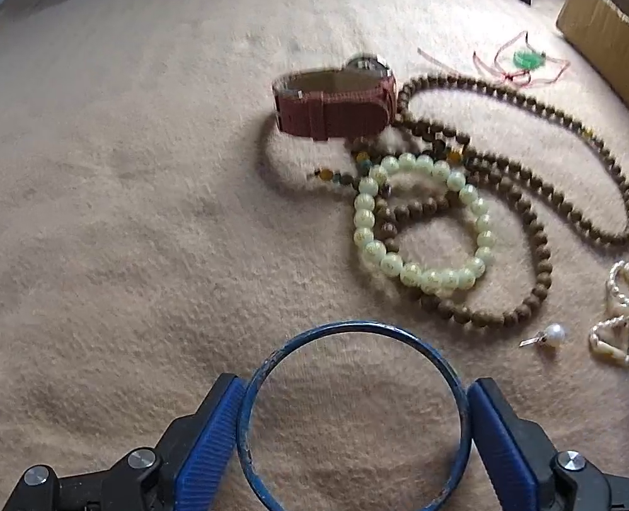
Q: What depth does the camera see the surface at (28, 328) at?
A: The camera is 5.2 inches from the surface at (28, 328).
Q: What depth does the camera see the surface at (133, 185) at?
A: The camera is 6.5 inches from the surface at (133, 185).
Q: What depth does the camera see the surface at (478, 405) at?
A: The camera is 3.9 inches from the surface at (478, 405).
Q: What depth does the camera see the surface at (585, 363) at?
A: The camera is 4.8 inches from the surface at (585, 363).
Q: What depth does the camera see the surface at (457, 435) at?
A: The camera is 4.5 inches from the surface at (457, 435).
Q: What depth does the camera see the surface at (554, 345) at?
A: The camera is 4.9 inches from the surface at (554, 345).
